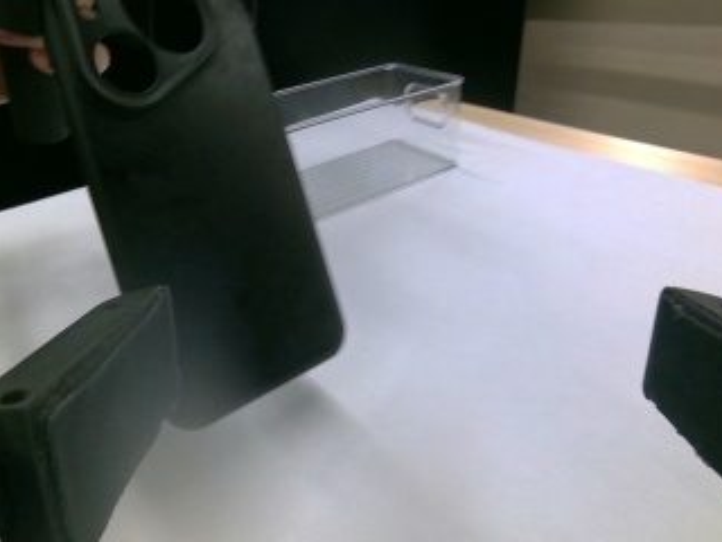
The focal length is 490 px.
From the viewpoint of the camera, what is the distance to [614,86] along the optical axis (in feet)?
4.745

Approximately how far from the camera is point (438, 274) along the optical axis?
29.4 cm

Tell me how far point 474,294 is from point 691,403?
195 millimetres

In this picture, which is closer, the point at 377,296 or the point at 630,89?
the point at 377,296

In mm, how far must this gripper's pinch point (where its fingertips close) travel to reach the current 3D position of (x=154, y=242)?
83

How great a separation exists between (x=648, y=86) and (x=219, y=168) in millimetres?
1568

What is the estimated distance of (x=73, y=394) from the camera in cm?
6.1

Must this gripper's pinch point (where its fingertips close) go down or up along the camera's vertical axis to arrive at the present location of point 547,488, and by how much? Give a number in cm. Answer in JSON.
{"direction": "down", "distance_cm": 7.1}

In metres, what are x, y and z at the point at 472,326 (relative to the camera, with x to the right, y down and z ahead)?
(0.058, 0.029, 0.253)

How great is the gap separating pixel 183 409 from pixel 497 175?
31.8cm

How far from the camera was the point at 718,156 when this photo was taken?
1314 millimetres

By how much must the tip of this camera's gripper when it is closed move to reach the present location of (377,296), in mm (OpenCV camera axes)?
(0, 6, 170)

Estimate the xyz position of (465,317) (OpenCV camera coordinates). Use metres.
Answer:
(0.056, 0.025, 0.259)

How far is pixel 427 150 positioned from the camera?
39.5 centimetres

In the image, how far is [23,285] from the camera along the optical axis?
337 mm

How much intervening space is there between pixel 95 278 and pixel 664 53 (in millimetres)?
1524

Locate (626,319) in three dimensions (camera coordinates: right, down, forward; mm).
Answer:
(134, 24, 245)

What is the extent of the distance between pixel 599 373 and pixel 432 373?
0.244 ft

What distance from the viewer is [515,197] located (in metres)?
0.365

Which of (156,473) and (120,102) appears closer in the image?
(120,102)

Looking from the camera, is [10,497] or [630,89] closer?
[10,497]

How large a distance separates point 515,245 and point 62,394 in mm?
288

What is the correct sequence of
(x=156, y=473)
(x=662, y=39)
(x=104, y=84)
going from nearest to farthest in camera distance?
(x=104, y=84)
(x=156, y=473)
(x=662, y=39)

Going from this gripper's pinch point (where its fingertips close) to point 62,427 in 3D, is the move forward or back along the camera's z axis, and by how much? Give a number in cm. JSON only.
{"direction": "back", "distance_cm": 5.4}

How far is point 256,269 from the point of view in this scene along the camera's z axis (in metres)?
0.170

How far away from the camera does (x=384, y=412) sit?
0.214 m

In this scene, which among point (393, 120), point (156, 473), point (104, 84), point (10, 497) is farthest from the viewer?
point (393, 120)
